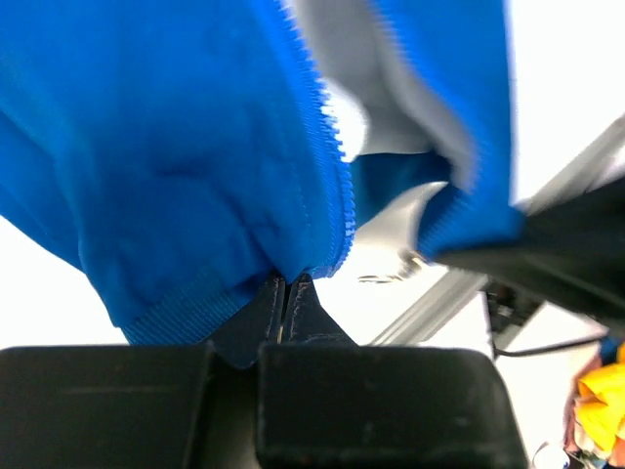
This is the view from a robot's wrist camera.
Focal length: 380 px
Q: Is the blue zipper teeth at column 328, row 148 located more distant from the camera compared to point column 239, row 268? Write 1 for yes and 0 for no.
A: 0
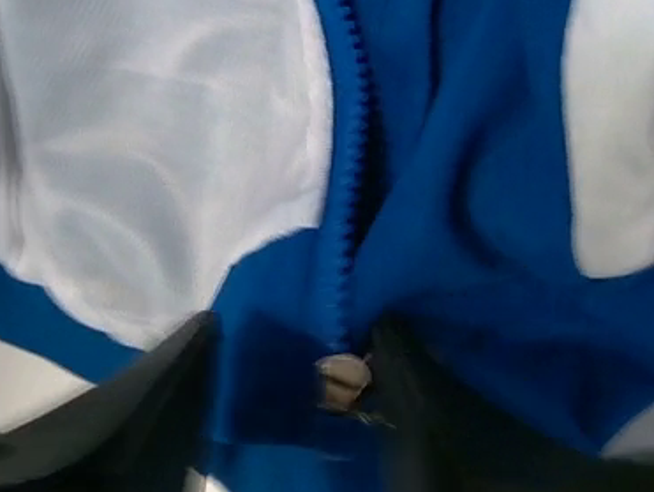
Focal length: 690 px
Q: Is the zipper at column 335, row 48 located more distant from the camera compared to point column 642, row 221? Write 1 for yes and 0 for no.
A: 1
